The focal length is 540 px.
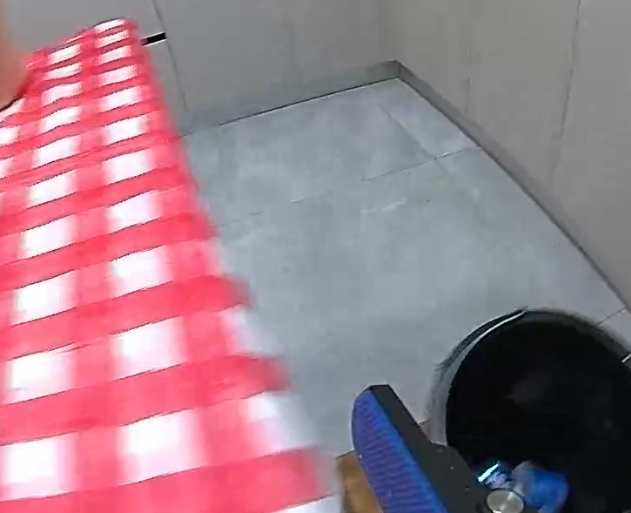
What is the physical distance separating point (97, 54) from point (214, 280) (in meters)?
0.39

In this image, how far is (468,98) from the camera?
1.72 m

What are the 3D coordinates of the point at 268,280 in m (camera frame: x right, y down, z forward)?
(-0.128, 0.066, 1.456)

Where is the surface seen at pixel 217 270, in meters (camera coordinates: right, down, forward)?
(-0.055, 0.008, 0.296)

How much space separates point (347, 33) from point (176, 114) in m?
0.73

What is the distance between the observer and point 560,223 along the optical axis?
1485 millimetres

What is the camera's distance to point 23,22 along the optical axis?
4.625 feet

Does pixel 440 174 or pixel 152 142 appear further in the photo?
pixel 440 174

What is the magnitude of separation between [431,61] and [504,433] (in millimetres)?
1554

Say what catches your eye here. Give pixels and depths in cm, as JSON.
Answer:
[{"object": "bin", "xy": [554, 414], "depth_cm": 56.0}]

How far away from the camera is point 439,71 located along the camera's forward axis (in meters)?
1.81

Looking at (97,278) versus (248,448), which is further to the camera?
(97,278)

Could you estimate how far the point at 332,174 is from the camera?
175.4 cm

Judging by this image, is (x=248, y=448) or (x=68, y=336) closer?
(x=248, y=448)

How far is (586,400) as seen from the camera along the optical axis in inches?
20.38

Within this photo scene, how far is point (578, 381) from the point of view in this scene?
1.704 feet

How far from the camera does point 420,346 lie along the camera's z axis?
1285mm

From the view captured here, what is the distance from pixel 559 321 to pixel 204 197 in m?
1.39
